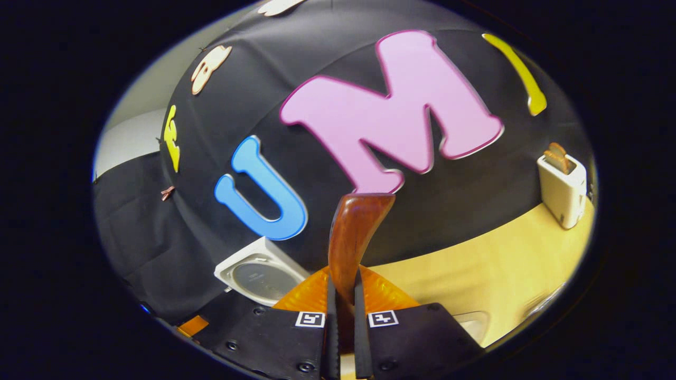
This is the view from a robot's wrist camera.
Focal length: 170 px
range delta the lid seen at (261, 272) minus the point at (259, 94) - 6.2 centimetres
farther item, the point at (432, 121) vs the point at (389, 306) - the point at (432, 121)
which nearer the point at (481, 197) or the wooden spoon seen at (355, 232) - the wooden spoon seen at (355, 232)
